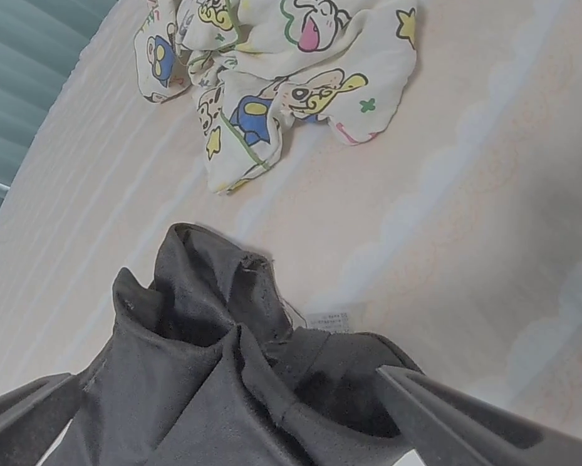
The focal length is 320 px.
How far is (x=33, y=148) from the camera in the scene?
2.815 ft

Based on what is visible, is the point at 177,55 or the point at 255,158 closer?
the point at 255,158

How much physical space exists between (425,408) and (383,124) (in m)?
0.135

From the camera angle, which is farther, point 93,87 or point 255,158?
point 93,87

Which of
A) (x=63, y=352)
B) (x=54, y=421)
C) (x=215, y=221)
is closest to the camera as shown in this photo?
(x=54, y=421)

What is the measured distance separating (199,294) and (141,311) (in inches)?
1.59

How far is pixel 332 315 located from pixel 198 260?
86 mm

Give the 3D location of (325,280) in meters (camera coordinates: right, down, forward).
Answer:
(0.018, 0.024, 0.165)

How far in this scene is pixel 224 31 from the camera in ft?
0.668

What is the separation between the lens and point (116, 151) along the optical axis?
1.190 feet

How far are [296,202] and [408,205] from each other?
0.063 metres

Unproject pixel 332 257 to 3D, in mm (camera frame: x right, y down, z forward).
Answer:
(21, 12, 167)

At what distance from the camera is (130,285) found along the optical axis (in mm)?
182

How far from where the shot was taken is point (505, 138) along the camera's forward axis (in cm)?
13.4

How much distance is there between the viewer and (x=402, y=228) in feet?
0.497

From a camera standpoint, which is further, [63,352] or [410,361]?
[63,352]

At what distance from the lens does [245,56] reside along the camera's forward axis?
214mm

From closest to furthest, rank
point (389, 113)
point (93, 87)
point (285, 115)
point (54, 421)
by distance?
1. point (54, 421)
2. point (389, 113)
3. point (285, 115)
4. point (93, 87)

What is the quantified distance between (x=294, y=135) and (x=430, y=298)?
4.88 inches

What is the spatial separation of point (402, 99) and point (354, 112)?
3.0cm

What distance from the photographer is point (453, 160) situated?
146mm

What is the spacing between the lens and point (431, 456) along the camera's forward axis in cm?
7.1

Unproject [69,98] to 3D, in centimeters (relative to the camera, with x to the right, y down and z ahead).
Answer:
(-59.8, -37.4, 71.3)
